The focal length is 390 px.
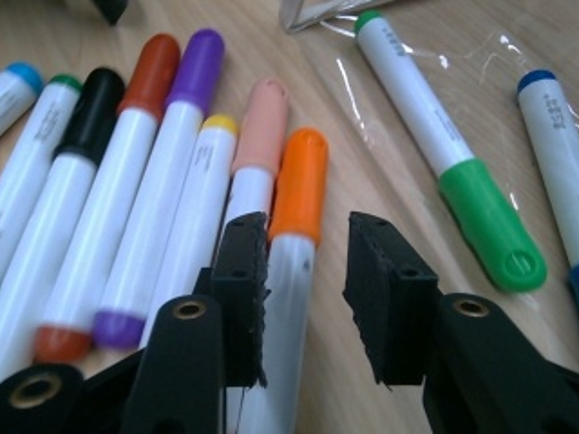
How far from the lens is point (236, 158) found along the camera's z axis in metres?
0.142

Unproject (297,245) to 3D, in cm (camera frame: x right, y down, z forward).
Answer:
(0.2, 0.9, 12.5)

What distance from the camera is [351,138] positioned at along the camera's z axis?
0.548 feet

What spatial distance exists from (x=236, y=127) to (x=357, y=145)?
0.051 metres

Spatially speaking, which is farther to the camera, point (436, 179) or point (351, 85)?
point (351, 85)

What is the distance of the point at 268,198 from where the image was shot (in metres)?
0.136

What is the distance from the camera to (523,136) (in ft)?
0.569

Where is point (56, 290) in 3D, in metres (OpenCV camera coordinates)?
(-0.069, 0.022, 0.114)

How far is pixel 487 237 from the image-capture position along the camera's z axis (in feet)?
0.440

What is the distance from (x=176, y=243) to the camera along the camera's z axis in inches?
4.83

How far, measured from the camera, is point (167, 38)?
6.53 inches

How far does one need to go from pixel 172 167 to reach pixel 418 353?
0.326 ft

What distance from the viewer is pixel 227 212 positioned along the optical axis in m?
0.132

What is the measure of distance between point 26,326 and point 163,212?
51 mm

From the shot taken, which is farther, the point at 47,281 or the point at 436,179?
the point at 436,179

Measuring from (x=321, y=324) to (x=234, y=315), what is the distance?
63 mm

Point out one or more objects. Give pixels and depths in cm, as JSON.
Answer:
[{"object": "orange marker", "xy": [294, 235], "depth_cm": 12.7}]

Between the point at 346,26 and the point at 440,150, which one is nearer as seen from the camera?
the point at 440,150
